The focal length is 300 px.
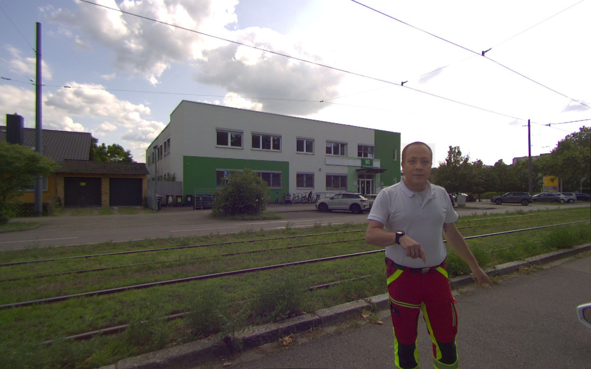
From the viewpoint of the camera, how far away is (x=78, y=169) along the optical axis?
74.5 ft

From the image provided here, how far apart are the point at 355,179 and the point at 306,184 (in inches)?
289

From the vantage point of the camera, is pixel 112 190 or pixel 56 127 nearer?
pixel 112 190

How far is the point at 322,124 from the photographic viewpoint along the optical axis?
117 feet

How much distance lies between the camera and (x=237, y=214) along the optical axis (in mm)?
17639

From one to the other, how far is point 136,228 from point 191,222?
284 cm

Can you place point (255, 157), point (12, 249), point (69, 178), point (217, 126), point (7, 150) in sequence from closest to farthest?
point (12, 249) → point (7, 150) → point (69, 178) → point (217, 126) → point (255, 157)

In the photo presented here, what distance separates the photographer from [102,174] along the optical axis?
24080mm

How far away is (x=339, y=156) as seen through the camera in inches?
1449

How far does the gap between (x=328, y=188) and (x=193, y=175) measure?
1581 cm

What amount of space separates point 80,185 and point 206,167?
9758 mm

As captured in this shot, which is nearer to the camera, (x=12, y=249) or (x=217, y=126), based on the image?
(x=12, y=249)

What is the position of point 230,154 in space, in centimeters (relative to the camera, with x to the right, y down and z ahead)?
(-661, -306, 2961)

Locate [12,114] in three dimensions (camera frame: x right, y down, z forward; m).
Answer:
(-24.09, -5.89, 25.55)

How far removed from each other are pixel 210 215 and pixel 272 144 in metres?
19.3

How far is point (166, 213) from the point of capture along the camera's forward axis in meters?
19.3

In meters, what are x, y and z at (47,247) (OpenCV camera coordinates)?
(-6.08, 1.42, 7.36)

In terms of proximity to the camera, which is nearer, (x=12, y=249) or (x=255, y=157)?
(x=12, y=249)

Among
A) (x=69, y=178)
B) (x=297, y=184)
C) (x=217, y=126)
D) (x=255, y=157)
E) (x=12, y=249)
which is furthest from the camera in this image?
(x=297, y=184)

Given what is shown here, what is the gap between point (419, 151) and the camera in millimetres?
1857

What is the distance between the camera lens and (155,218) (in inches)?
651

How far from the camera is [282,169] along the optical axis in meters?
32.8

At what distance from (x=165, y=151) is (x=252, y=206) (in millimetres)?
20895
